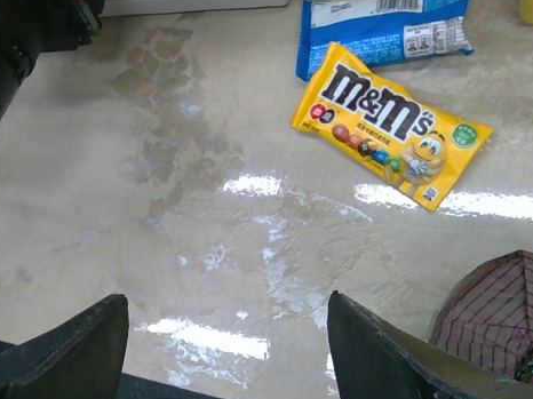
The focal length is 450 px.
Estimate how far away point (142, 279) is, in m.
0.40
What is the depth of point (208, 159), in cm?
38.3
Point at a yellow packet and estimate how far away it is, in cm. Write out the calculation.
Location: (420, 148)
Endpoints: (308, 84), (464, 171)
Size in pixels = √((464 - 308)² + (171 - 84)²) = 179 px
Actual size ≈ 12.7 cm
Depth = focal length × actual size / size in pixels = 450 × 12.7 / 179 = 31.9 cm
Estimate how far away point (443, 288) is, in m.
0.31
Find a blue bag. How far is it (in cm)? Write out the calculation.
Location: (412, 24)
Endpoints: (300, 40), (464, 13)
Size in pixels = √((464 - 300)² + (40 - 13)²) = 166 px
Actual size ≈ 11.1 cm
Depth = focal length × actual size / size in pixels = 450 × 11.1 / 166 = 30.1 cm
